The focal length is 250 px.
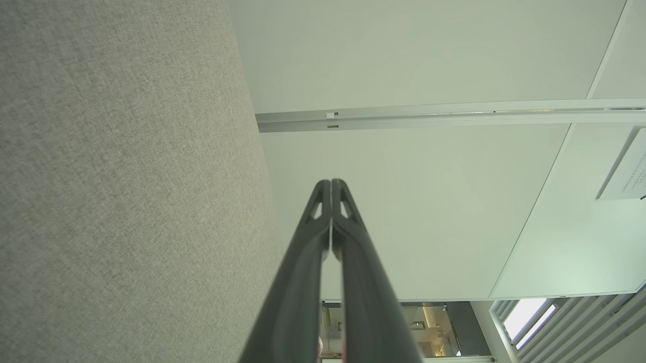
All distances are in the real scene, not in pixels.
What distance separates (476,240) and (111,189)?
3.685 ft

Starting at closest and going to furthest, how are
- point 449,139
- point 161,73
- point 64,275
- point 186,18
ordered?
point 64,275 < point 161,73 < point 186,18 < point 449,139

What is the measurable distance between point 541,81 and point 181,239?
34.04 inches

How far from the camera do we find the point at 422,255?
1025 mm

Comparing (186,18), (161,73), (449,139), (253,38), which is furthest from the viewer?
(449,139)

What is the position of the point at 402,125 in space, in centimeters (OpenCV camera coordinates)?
(22.8, -13.4, 72.2)

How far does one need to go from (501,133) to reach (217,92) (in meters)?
0.779

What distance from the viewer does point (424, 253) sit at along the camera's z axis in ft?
3.339

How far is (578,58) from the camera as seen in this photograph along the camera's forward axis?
1.944 ft

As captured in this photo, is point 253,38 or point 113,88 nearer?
point 113,88

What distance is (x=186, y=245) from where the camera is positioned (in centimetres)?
21.9

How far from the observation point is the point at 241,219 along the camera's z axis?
332mm

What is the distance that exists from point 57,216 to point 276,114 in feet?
2.154

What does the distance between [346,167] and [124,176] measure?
2.326ft

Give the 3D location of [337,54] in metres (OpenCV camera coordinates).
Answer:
(0.031, -0.307, 0.644)

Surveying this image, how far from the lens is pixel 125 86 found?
0.161 m

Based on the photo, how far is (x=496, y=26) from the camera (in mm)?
573

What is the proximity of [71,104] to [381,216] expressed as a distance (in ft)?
2.964

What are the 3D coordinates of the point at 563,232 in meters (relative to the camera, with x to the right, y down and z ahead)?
(0.912, 0.238, 0.906)

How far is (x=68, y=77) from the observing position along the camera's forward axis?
126 millimetres

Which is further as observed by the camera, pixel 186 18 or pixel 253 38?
pixel 253 38

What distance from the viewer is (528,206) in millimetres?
852

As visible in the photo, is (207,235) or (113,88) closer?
(113,88)
